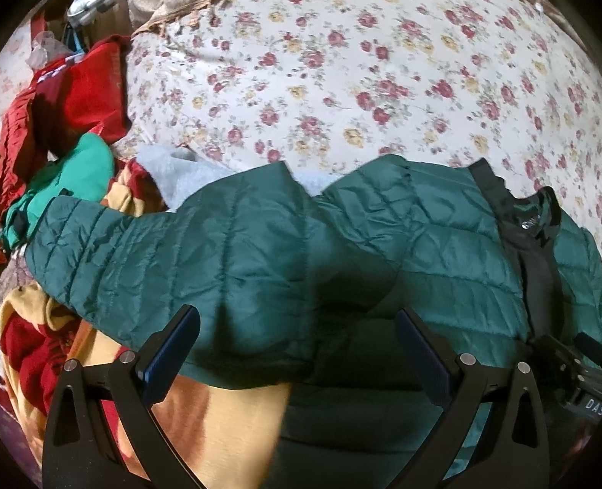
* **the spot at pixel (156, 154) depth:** 10.7 inches
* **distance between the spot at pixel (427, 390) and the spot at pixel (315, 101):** 12.7 inches
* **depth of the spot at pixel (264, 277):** 5.7 inches
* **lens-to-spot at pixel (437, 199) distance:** 7.8 inches
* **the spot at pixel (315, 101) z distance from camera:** 10.7 inches
